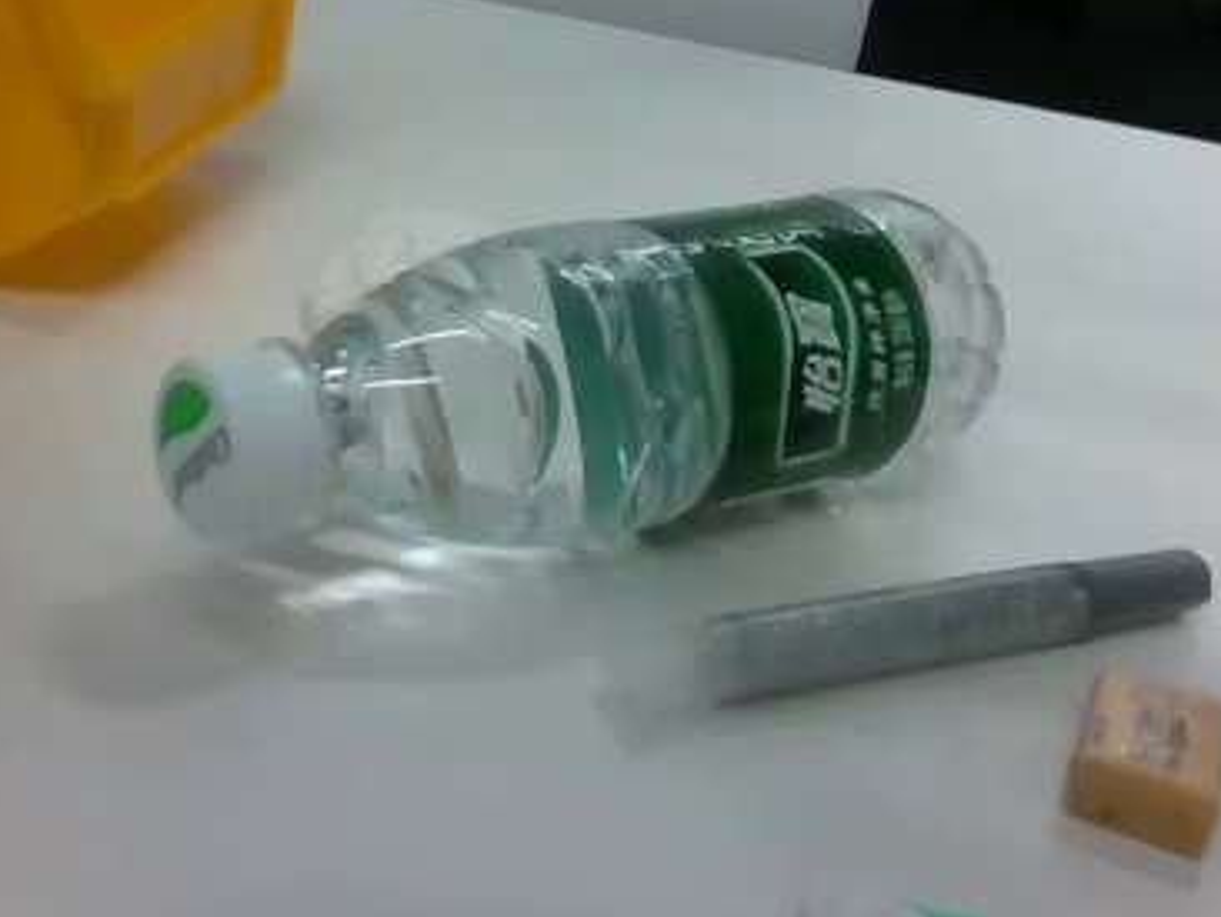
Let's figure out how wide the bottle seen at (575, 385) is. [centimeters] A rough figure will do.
6 cm, roughly.
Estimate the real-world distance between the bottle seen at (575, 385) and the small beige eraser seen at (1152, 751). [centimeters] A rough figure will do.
11 cm or so.
